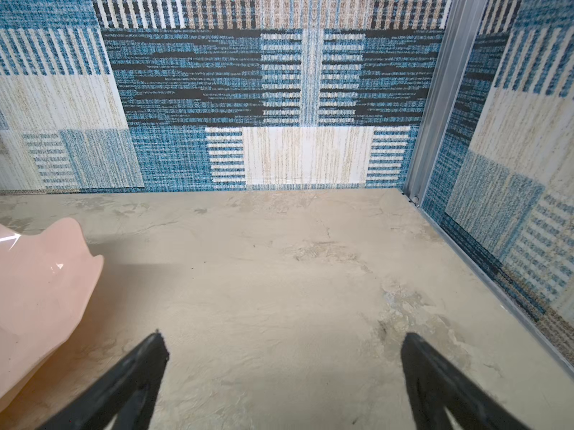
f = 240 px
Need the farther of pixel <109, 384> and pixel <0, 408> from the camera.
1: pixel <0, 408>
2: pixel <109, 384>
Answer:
1
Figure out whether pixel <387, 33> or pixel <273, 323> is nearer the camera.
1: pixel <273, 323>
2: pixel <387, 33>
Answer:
1
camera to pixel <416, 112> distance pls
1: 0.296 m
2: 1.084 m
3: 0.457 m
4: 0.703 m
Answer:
3
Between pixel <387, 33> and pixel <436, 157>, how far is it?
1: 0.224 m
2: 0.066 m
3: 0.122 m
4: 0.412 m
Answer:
1
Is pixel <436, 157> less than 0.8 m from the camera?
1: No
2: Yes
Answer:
2
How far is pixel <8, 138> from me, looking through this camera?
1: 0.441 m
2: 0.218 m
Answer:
1
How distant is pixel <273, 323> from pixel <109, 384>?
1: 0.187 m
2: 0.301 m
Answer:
1
